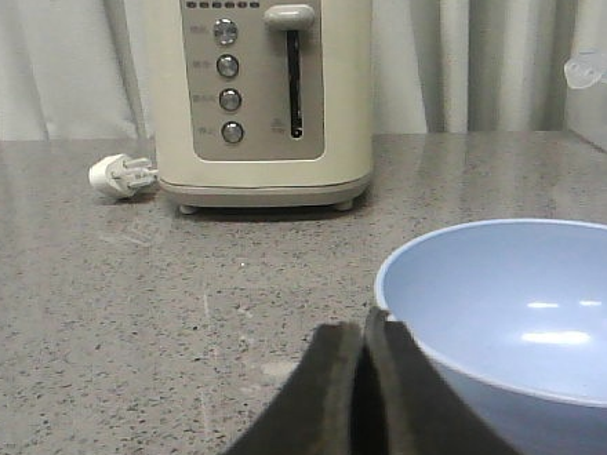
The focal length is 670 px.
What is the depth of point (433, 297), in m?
0.28
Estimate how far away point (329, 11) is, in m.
0.41
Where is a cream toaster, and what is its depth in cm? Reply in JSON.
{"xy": [255, 68], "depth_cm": 41.4}
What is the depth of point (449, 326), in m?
0.28
